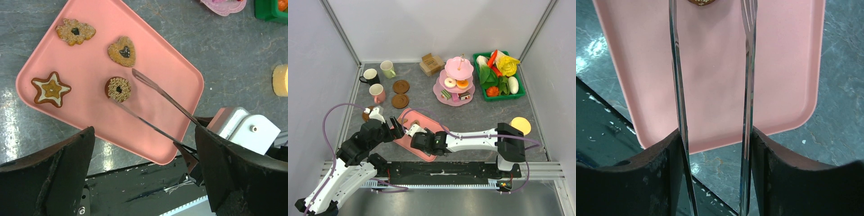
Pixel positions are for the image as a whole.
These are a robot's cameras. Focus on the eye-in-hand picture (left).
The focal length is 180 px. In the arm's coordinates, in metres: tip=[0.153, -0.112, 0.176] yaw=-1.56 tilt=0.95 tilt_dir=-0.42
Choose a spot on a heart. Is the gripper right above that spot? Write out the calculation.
Heart: at (122, 50)
Going straight down, the gripper lands at: (94, 117)
Offset right in the picture: about 0.044 m
Offset up in the picture: about 0.114 m
Picture right, in the arm's axes = (cos(yaw), sin(yaw)) = (cos(-1.56), sin(-1.56)) = (0.011, -1.000)
Picture up, in the arm's axes = (-sin(yaw), cos(yaw)) = (1.000, 0.011)
Move = offset right * picture right + offset up * picture up = 0.044 * (0.011, -1.000) + 0.114 * (1.000, 0.011) = (0.114, -0.043) m
New position = tip + move = (0.153, -0.112) + (0.114, -0.043) = (0.267, -0.155) m
Length of the move = sqrt(0.114^2 + (-0.043)^2) = 0.122 m
Lined up (within 0.02 m)? 0.122 >= 0.02, so no
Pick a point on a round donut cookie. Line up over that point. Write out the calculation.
Round donut cookie: at (119, 88)
Going straight down, the gripper lands at: (94, 117)
Offset right in the picture: about 0.037 m
Offset up in the picture: about 0.049 m
Picture right, in the arm's axes = (cos(yaw), sin(yaw)) = (cos(-1.56), sin(-1.56)) = (0.011, -1.000)
Picture up, in the arm's axes = (-sin(yaw), cos(yaw)) = (1.000, 0.011)
Move = offset right * picture right + offset up * picture up = 0.037 * (0.011, -1.000) + 0.049 * (1.000, 0.011) = (0.049, -0.036) m
New position = tip + move = (0.153, -0.112) + (0.049, -0.036) = (0.202, -0.148) m
Length of the move = sqrt(0.049^2 + (-0.036)^2) = 0.061 m
Lined up before moving (within 0.02 m)? 0.061 >= 0.02, so no
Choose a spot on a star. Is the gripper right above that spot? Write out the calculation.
Star: at (50, 88)
Going straight down, the gripper lands at: (94, 117)
Offset right in the picture: about -0.065 m
Offset up in the picture: about 0.045 m
Picture right, in the arm's axes = (cos(yaw), sin(yaw)) = (cos(-1.56), sin(-1.56)) = (0.011, -1.000)
Picture up, in the arm's axes = (-sin(yaw), cos(yaw)) = (1.000, 0.011)
Move = offset right * picture right + offset up * picture up = -0.065 * (0.011, -1.000) + 0.045 * (1.000, 0.011) = (0.044, 0.065) m
New position = tip + move = (0.153, -0.112) + (0.044, 0.065) = (0.197, -0.047) m
Length of the move = sqrt(0.044^2 + 0.065^2) = 0.078 m
Lined up (within 0.02 m)? 0.078 >= 0.02, so no
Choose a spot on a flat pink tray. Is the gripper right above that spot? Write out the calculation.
Flat pink tray: at (153, 54)
Going straight down, the gripper lands at: (94, 117)
Offset right in the picture: about 0.114 m
Offset up in the picture: about 0.119 m
Picture right, in the arm's axes = (cos(yaw), sin(yaw)) = (cos(-1.56), sin(-1.56)) = (0.011, -1.000)
Picture up, in the arm's axes = (-sin(yaw), cos(yaw)) = (1.000, 0.011)
Move = offset right * picture right + offset up * picture up = 0.114 * (0.011, -1.000) + 0.119 * (1.000, 0.011) = (0.120, -0.113) m
New position = tip + move = (0.153, -0.112) + (0.120, -0.113) = (0.273, -0.225) m
Length of the move = sqrt(0.120^2 + (-0.113)^2) = 0.165 m
Lined up (within 0.02 m)? 0.165 >= 0.02, so no
